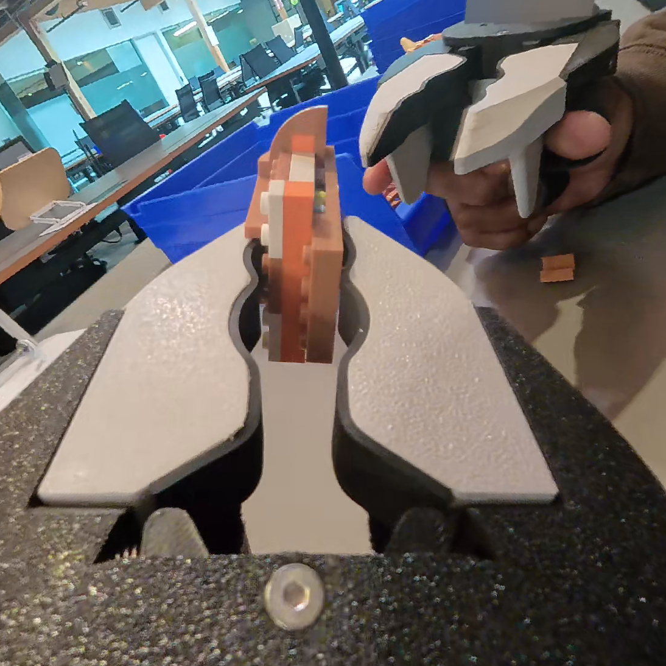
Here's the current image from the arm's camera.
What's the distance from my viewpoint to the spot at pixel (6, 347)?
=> 192.3 centimeters
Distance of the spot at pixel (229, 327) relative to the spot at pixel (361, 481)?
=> 3.5 centimeters
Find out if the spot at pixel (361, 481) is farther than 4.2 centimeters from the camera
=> yes
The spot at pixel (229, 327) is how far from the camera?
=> 9.0 centimeters
